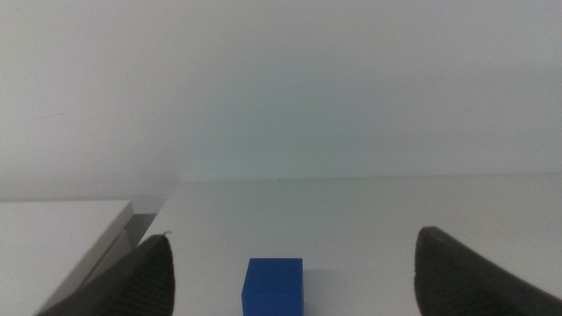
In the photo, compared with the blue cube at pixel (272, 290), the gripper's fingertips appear higher.
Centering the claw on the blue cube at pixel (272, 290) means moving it 0.5 in to the left and 6.4 in down.
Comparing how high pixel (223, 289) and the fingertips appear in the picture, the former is lower.
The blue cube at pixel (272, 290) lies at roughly 13.5 in from the camera.
